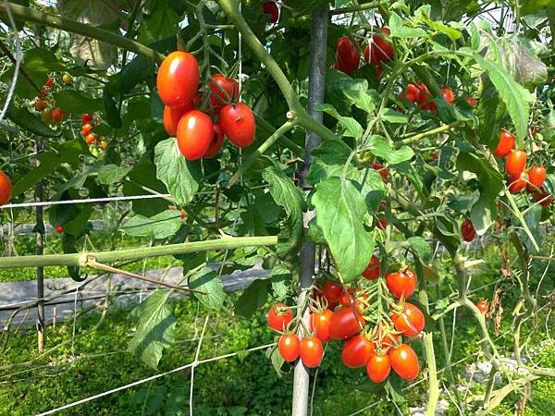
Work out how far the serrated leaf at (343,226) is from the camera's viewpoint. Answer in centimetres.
about 47.4 cm
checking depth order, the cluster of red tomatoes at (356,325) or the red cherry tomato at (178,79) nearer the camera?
the red cherry tomato
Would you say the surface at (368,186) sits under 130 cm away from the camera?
yes
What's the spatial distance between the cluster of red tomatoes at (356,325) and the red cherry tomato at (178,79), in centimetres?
about 28.8 cm
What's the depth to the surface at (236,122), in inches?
about 20.5 in
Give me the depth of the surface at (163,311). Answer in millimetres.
about 666 mm
